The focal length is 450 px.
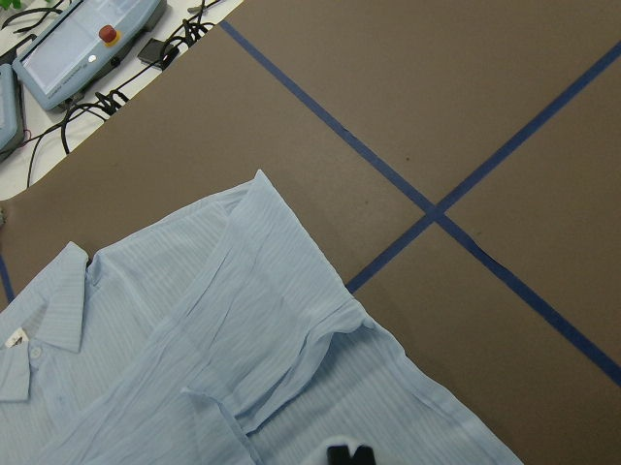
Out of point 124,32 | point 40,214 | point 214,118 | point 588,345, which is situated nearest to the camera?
point 588,345

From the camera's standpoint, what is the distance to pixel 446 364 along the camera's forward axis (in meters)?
0.328

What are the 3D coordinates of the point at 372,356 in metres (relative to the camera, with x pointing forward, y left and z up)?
(0.348, -0.047, -0.098)

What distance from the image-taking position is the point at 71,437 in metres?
0.408

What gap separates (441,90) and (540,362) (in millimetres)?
258

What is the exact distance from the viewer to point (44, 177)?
1.917ft

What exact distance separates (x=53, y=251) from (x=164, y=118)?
7.99 inches

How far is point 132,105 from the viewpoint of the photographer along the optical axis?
0.584 metres

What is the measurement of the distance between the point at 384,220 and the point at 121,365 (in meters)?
0.280

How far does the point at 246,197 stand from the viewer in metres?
0.446

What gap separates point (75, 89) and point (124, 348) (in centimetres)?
56.2

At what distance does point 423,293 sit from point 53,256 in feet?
1.377

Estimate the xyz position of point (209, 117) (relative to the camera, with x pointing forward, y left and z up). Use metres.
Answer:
(0.523, 0.120, 0.132)

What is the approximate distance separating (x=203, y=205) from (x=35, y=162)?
1.617 ft

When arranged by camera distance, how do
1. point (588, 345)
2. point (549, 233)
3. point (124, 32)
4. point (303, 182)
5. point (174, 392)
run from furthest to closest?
1. point (124, 32)
2. point (303, 182)
3. point (174, 392)
4. point (549, 233)
5. point (588, 345)

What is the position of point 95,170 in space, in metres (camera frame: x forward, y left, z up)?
(0.555, 0.267, 0.076)

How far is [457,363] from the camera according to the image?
326 mm

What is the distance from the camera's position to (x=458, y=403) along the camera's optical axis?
1.032 ft

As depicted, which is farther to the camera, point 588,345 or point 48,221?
point 48,221

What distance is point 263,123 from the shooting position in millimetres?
490

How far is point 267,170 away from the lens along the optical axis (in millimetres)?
461

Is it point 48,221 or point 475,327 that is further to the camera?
point 48,221

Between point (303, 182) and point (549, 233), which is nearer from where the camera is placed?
point (549, 233)
